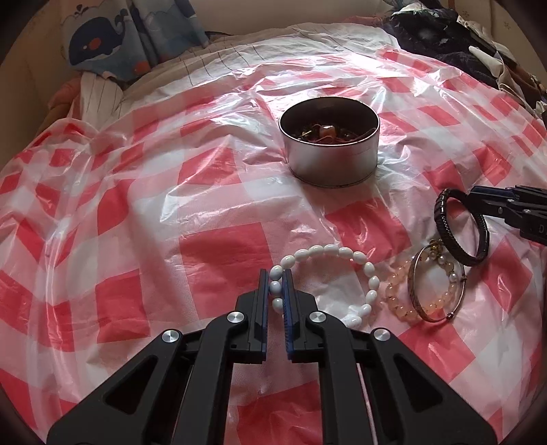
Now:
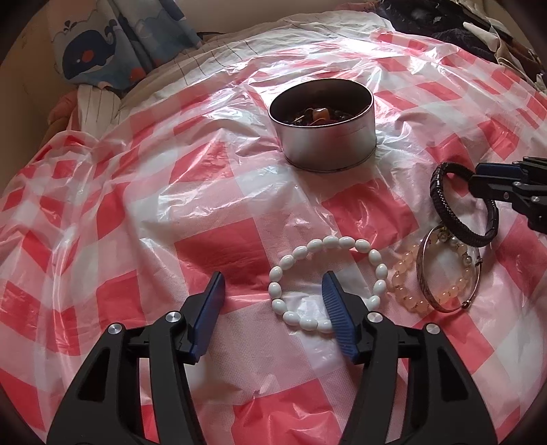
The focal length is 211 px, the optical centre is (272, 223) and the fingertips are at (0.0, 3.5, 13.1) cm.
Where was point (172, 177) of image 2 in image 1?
[179, 179]
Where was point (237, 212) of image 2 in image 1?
[246, 215]
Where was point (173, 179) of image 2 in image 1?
[181, 180]
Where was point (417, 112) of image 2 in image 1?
[417, 137]
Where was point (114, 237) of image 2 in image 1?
[116, 233]
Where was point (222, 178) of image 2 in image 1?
[229, 184]
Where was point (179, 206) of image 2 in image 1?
[187, 208]
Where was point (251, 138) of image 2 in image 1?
[258, 147]
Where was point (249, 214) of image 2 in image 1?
[257, 218]
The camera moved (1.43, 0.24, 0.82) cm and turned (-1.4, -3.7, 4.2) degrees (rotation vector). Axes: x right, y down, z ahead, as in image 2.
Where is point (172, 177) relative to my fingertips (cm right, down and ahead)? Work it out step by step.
In image 1: (179, 179)
Lens distortion: too large to triangulate
Depth by eye ≈ 16.4 cm
Right of the camera ≈ -8.6 cm
Down from the camera ≈ -3.9 cm
From the fingertips = (right, down, depth) - fingertips = (-8.6, -3.9, 16.4) - (0.0, 3.5, 13.1) = (-8.6, -7.4, 3.3) cm
Between the fingers? no
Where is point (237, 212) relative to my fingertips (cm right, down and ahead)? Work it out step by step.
In image 1: (246, 215)
Lens distortion: small
With the camera's turn undone = (246, 215) rotated by (1.4, 3.7, -4.2) degrees = (259, 211)
Shift in x = 259 - 237 = 22 px
Pixels from centre = 259 - 272 = -13 px
Depth = (focal length · move right - pixels from centre · move ahead) / shift = (211 · 1.43 - (-13) · 0.82) / 22 = (301.73 - (-10.66)) / 22 = 312.39 / 22 = 14.2 cm
Right of the camera = (x - centre x) · depth / focal length = (237 - 272) · 14.2 / 211 = -2.4 cm
Down from the camera = (y - centre y) · depth / focal length = (212 - 223) · 14.2 / 211 = -0.7 cm
From the fingertips = (right, down, depth) - fingertips = (-2.4, -0.7, 14.2) - (0.0, 3.5, 13.1) = (-2.4, -4.2, 1.1) cm
Between the fingers? no
